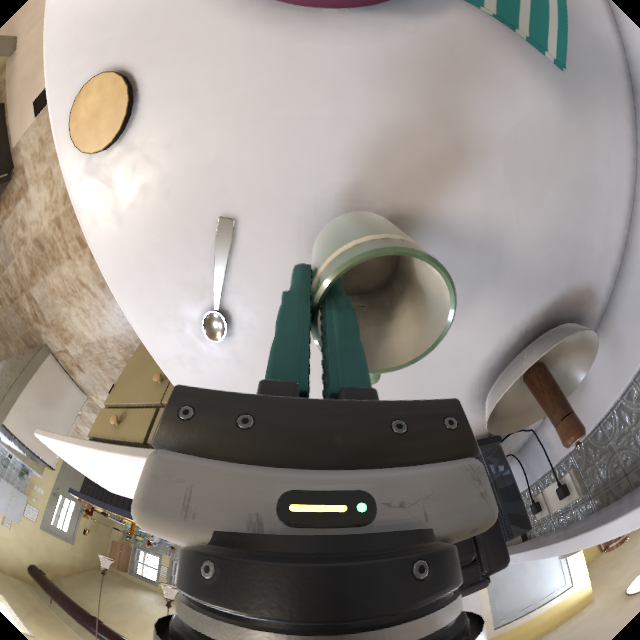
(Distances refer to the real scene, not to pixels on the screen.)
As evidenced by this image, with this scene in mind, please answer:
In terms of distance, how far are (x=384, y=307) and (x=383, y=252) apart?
3.70 inches

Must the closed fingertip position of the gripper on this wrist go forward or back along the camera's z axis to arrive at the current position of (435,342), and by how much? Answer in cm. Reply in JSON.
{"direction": "back", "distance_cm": 2.4}

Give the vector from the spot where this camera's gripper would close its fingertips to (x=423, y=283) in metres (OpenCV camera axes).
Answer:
(0.071, 0.004, -0.004)

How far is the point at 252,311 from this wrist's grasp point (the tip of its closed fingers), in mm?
137

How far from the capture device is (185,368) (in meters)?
0.331

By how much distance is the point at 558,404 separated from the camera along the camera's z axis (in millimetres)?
282

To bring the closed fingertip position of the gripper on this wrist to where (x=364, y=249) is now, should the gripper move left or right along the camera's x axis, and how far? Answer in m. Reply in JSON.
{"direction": "right", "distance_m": 0.022}

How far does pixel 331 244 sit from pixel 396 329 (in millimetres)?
74

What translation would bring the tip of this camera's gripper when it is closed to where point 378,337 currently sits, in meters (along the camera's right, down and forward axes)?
(0.043, 0.040, 0.010)

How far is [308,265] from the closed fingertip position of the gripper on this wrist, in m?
0.010

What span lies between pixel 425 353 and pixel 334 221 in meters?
0.109

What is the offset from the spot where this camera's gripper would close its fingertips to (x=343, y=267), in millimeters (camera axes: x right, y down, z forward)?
(13, 5, -53)

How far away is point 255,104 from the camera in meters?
0.160

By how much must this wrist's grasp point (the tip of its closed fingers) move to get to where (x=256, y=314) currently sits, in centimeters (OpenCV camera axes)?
(-6.8, 2.2, 11.7)

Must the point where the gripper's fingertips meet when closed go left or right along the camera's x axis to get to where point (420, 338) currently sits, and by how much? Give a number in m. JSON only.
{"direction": "right", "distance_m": 0.065}

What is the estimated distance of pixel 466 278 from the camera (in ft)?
0.866

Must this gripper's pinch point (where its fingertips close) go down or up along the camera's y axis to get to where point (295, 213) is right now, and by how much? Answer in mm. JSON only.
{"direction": "up", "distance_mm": 68}

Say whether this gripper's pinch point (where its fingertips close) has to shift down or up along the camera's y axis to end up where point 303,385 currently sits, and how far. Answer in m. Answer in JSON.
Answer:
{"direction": "down", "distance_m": 0.049}

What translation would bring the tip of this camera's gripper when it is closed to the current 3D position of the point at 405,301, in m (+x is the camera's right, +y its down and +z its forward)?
(0.065, 0.014, 0.018)

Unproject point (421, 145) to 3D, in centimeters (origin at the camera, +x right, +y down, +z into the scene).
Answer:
(9.0, -15.5, 18.4)
